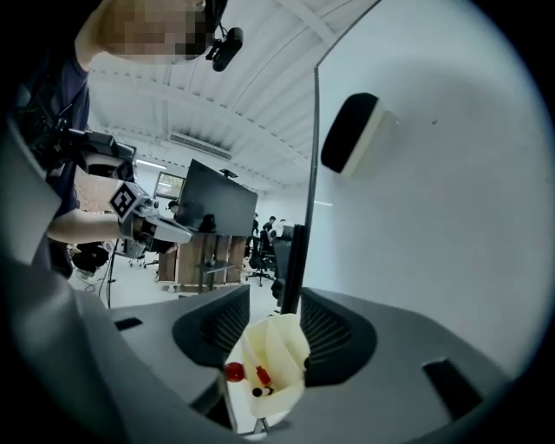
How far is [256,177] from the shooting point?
13.712 ft

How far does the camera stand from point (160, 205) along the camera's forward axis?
3.58 metres

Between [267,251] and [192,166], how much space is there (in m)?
2.36

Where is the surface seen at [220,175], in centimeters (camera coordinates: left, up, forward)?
(65.9, 53.3, 144.9)

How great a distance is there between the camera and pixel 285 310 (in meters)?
0.23

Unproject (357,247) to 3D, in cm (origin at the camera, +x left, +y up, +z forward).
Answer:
(-9.3, -3.1, 13.3)

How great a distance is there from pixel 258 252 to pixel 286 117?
271.0 centimetres

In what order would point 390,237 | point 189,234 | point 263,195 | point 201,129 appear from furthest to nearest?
point 263,195, point 201,129, point 189,234, point 390,237

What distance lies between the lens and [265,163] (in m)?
3.48

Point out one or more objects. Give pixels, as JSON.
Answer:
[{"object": "pale yellow tray", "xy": [282, 342]}, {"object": "markers", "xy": [260, 377]}]

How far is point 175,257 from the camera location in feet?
5.29

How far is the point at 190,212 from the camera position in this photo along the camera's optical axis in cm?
116.3

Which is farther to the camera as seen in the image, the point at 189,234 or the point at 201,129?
the point at 201,129

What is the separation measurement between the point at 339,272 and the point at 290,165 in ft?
11.92

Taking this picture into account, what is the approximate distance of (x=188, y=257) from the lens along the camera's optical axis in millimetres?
1727

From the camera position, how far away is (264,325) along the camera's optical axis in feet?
0.61

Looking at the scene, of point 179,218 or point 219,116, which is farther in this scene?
point 219,116

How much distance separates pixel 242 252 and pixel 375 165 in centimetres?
223.4
